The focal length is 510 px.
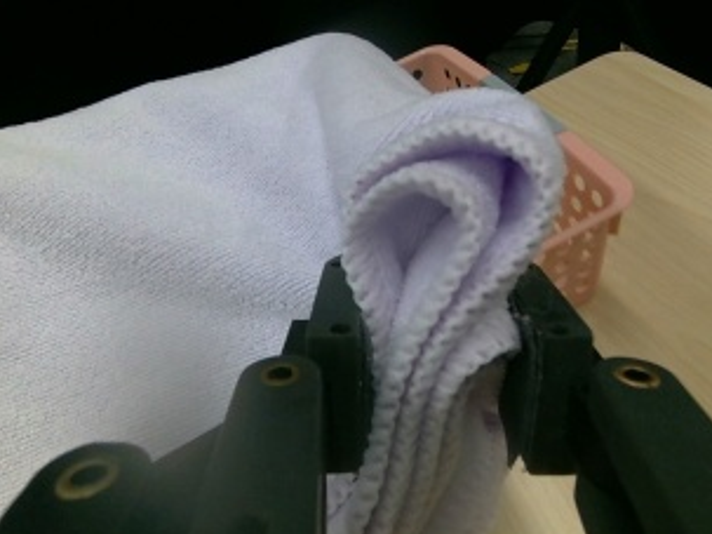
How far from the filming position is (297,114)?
151 mm

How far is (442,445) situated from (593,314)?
0.791ft

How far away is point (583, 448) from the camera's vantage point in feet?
0.234

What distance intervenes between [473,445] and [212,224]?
8.4 centimetres

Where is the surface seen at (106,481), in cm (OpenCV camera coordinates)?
(-2.7, 2.3, 5.7)

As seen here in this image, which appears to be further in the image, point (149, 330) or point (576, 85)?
point (576, 85)

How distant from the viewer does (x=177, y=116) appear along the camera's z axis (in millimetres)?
151

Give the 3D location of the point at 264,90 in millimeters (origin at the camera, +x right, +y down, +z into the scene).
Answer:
(-28, -55, 159)

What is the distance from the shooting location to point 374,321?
85mm

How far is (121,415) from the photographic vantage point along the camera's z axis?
113 millimetres

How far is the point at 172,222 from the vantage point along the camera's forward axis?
0.132 metres

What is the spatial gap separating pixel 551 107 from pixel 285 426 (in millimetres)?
434

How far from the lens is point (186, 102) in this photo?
0.154m

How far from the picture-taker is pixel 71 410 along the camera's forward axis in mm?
109

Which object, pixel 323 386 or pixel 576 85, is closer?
pixel 323 386

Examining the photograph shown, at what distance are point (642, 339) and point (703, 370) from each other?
32 millimetres

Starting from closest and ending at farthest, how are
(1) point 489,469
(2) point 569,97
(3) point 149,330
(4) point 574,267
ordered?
(1) point 489,469 < (3) point 149,330 < (4) point 574,267 < (2) point 569,97

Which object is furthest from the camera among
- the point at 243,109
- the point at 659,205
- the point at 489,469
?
the point at 659,205

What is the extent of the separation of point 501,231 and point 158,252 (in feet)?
0.283

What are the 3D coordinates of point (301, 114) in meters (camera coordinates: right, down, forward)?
(-0.016, -0.045, 0.150)

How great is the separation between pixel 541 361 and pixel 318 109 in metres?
0.103

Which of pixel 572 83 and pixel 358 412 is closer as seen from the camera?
pixel 358 412

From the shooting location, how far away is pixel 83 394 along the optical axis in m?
0.111
